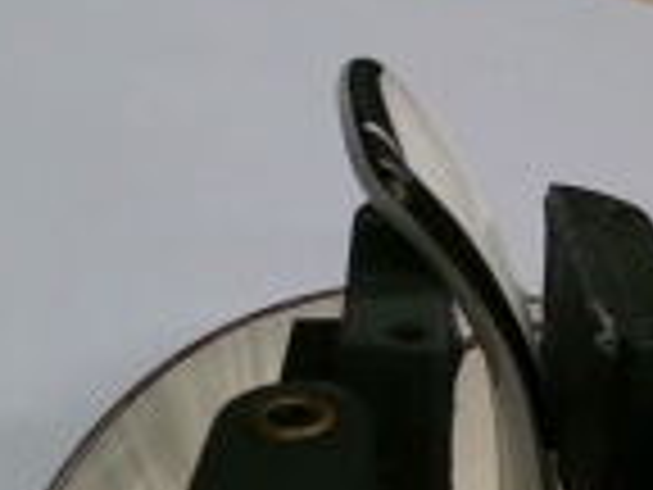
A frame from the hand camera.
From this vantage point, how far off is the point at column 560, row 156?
About 304 millimetres

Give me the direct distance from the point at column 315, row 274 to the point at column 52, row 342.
About 65 millimetres

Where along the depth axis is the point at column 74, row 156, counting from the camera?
About 252 millimetres

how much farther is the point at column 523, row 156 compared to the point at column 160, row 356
About 83 millimetres

